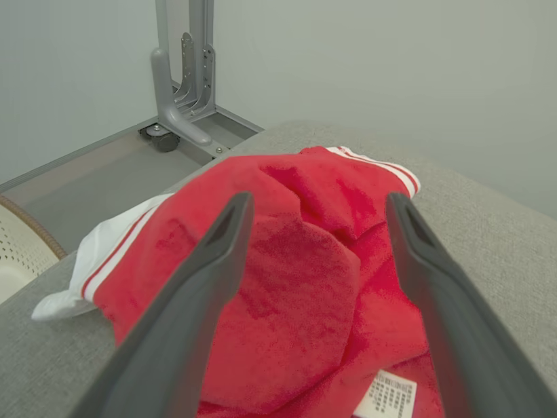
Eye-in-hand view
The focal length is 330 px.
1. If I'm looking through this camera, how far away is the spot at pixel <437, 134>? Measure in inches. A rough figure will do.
22 in
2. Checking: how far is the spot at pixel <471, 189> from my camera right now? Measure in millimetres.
309 mm
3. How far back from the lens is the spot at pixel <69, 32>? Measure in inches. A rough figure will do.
22 in
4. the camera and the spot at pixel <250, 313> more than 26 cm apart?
no
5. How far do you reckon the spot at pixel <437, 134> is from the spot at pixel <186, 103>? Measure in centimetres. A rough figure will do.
58 cm
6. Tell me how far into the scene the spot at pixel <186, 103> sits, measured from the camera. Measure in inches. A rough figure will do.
32 in
